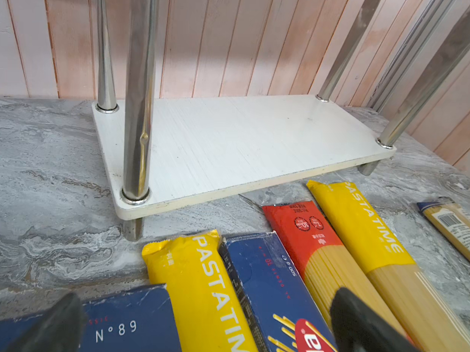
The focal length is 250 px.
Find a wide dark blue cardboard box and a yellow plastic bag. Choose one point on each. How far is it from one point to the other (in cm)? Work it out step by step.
Wide dark blue cardboard box: at (293, 335), depth ≈ 21.7 cm
Yellow plastic bag: at (184, 264), depth ≈ 25.4 cm
Gap across the image ≈ 10.5 cm
Depth gap = 25.4 - 21.7 = 3.7 cm
Total distance = √(gap across the image² + depth gap²) = √(10.5² + 3.7²) = 11.1 cm
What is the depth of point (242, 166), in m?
0.33
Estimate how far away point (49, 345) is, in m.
0.07
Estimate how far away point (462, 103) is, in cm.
65.0
